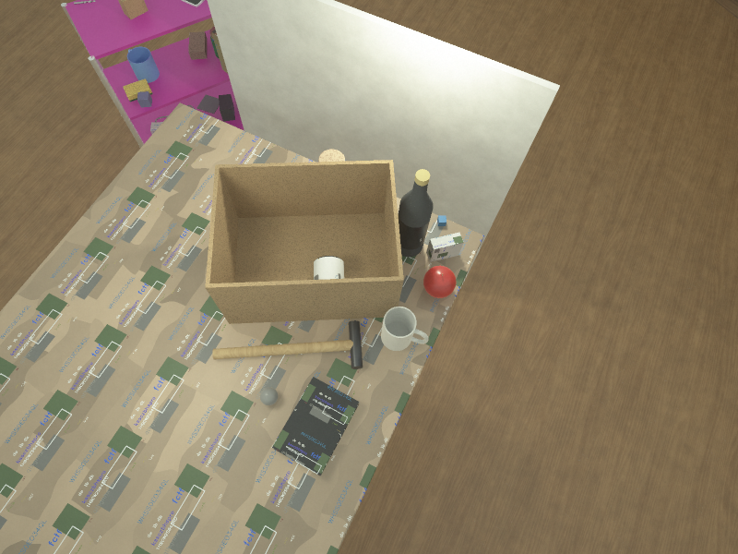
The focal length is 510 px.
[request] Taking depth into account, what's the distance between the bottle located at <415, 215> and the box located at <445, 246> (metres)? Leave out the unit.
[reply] 0.15
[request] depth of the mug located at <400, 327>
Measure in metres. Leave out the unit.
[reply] 1.23
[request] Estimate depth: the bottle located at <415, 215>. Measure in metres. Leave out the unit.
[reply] 1.14
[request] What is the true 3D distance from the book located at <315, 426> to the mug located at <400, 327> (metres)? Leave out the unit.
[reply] 0.30
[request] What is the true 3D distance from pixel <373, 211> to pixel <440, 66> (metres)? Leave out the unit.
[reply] 0.39
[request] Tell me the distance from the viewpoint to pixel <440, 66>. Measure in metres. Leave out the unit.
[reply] 1.26
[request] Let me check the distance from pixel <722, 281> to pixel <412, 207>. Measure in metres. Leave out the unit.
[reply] 1.88
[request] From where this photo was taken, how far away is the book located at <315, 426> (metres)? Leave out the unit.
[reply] 1.12
